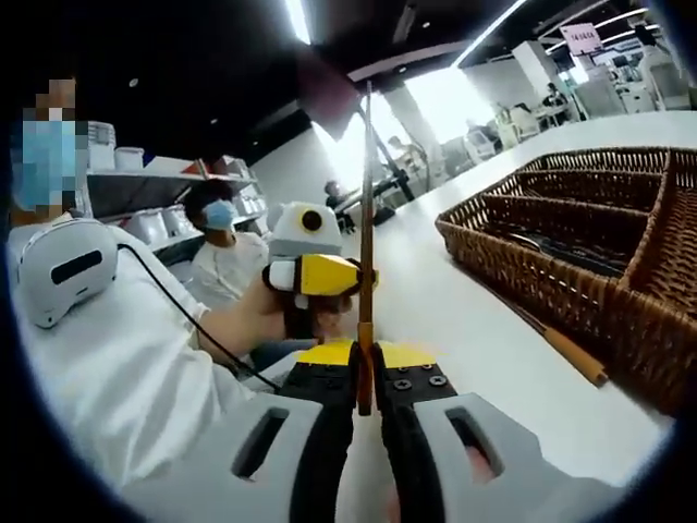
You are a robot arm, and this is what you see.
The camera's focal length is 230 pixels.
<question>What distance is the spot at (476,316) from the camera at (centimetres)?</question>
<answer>Along the camera's viewing axis, the spot at (476,316) is 17 centimetres out.</answer>
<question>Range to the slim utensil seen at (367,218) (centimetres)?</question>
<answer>The depth of the slim utensil seen at (367,218) is 13 centimetres.</answer>
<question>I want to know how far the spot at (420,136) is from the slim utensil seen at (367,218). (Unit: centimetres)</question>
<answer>The Euclidean distance from the spot at (420,136) to the slim utensil seen at (367,218) measures 440 centimetres.</answer>
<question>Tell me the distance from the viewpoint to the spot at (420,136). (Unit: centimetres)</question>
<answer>Measured from the camera, the spot at (420,136) is 389 centimetres away.</answer>
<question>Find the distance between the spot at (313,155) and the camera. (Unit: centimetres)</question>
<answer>From the viewpoint of this photo, the spot at (313,155) is 392 centimetres away.</answer>
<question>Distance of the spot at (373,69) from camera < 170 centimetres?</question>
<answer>no</answer>
